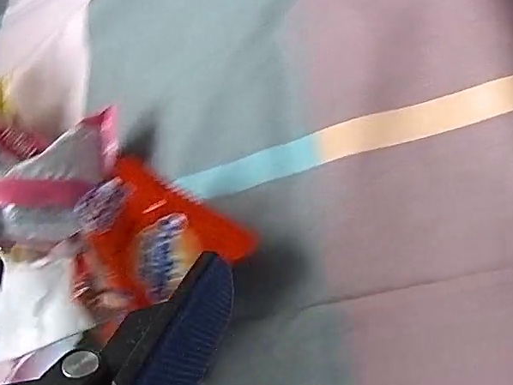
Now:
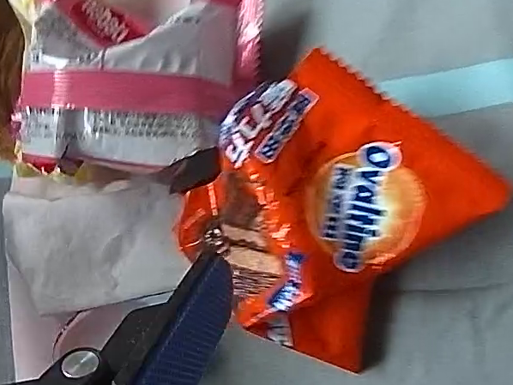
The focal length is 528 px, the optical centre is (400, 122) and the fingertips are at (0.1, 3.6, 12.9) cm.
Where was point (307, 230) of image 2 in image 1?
[129, 276]
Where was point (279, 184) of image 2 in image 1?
[110, 247]
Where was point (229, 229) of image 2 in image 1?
[101, 282]
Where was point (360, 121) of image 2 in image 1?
[158, 201]
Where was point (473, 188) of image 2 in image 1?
[232, 243]
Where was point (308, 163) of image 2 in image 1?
[129, 231]
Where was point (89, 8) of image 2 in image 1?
[8, 133]
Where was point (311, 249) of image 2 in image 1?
[134, 288]
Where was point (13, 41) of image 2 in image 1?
out of view
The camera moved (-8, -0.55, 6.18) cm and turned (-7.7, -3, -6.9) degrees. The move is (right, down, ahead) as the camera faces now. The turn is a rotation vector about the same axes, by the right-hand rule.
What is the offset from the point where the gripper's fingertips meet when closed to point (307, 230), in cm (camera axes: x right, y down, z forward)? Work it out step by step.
Same point in image 1: (129, 276)
Lens distortion: too large to triangulate
Estimated depth: about 13.8 cm
Right of the camera = (x - centre x) * depth / focal length = (307 - 400) * 13.8 / 528 = -2.4 cm
Down from the camera = (y - centre y) * depth / focal length = (230 - 122) * 13.8 / 528 = 2.8 cm
Offset = (right, down, depth) - fingertips = (-2.4, 2.8, 13.8) - (0.1, 3.6, 12.9) = (-2.5, -0.8, 0.9) cm
Between the fingers? maybe
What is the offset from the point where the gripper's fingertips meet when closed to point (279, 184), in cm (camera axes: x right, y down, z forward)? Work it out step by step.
Same point in image 1: (110, 247)
Lens distortion: too large to triangulate
Estimated depth: about 13.6 cm
Right of the camera = (x - centre x) * depth / focal length = (279 - 400) * 13.6 / 528 = -3.1 cm
Down from the camera = (y - centre y) * depth / focal length = (184 - 122) * 13.6 / 528 = 1.6 cm
Offset = (right, down, depth) - fingertips = (-3.1, 1.6, 13.6) - (0.1, 3.6, 12.9) = (-3.2, -2.0, 0.7) cm
Between the fingers? maybe
